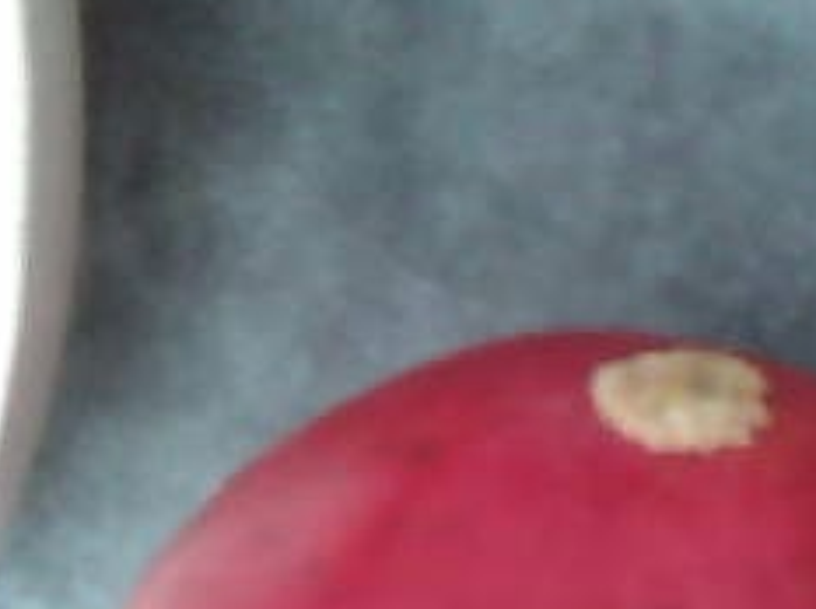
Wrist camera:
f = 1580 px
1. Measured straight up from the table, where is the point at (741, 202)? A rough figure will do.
It's 0 cm up.
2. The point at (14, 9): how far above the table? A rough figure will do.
It's 3 cm up.
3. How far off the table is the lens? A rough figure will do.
It's 14 cm up.
